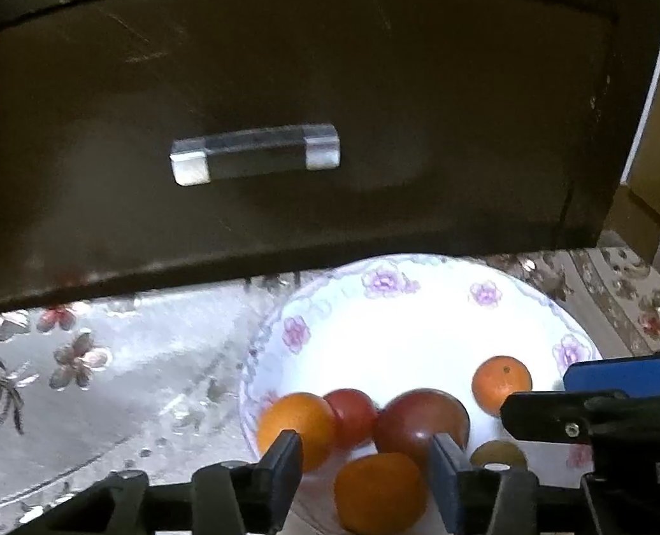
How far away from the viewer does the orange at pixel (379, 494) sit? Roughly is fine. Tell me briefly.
Its depth is about 151 millimeters.
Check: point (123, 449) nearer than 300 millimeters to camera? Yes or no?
Yes
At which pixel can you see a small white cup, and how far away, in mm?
I can't spot any small white cup.
